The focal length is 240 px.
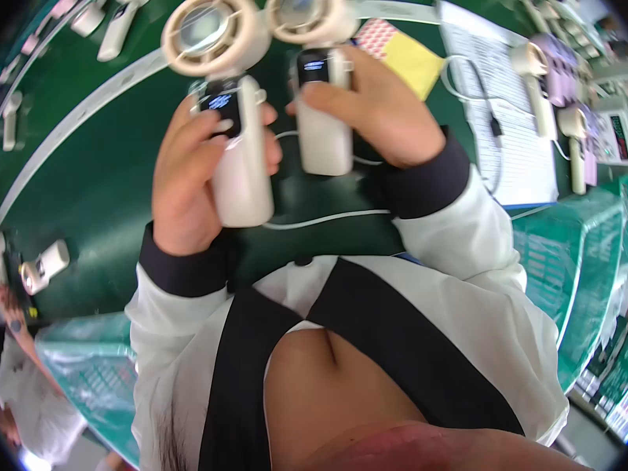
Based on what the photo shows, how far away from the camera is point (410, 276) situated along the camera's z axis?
0.200m

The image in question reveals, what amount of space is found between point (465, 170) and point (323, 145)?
0.407 ft

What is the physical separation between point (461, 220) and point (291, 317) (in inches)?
6.48

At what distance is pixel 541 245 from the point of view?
0.331 meters

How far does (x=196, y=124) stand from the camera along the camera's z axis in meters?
0.111

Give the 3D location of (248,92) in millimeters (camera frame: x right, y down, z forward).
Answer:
(-39, -85, 122)

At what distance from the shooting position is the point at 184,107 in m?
0.127

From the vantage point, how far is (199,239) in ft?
0.535

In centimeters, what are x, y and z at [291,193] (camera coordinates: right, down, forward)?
(-2.9, -5.4, 30.3)

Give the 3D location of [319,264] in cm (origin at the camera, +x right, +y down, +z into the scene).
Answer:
(0.5, 2.8, 23.1)

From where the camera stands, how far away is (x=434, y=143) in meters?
0.149

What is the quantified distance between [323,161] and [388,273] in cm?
11.1

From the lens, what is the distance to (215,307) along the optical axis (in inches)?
8.79

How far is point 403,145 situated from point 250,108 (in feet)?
0.332

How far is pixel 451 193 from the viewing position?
0.171 meters

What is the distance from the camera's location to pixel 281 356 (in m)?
0.172
